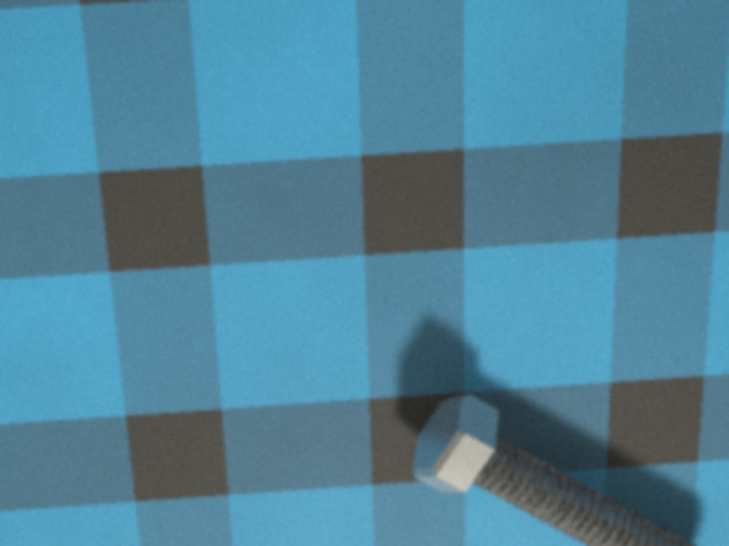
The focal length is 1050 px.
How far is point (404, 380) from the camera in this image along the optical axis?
0.619ft

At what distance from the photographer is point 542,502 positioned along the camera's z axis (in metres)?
0.185

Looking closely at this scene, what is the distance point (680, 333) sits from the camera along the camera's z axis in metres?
0.192

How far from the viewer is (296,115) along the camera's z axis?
0.174 m

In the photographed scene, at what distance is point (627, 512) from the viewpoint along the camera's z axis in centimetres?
19.1

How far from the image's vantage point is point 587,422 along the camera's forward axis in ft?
0.640

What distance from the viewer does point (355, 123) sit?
17.6 cm

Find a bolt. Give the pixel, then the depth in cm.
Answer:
(559, 500), 18.5 cm
